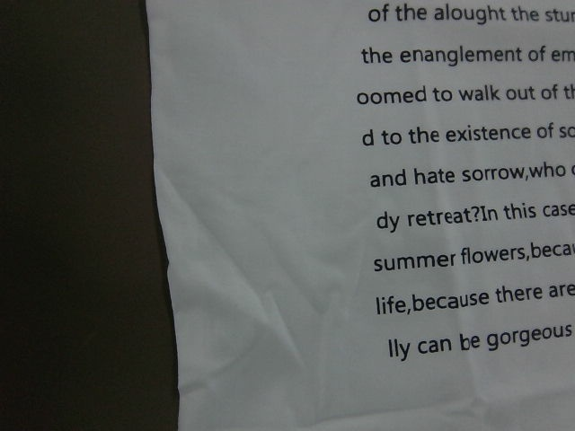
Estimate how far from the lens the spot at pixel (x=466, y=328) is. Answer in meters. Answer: 0.246 meters
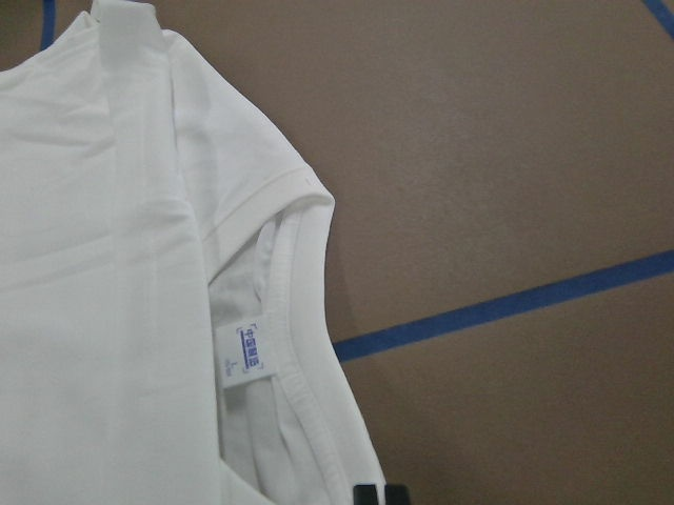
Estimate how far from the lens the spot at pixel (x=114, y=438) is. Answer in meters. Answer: 0.218 meters
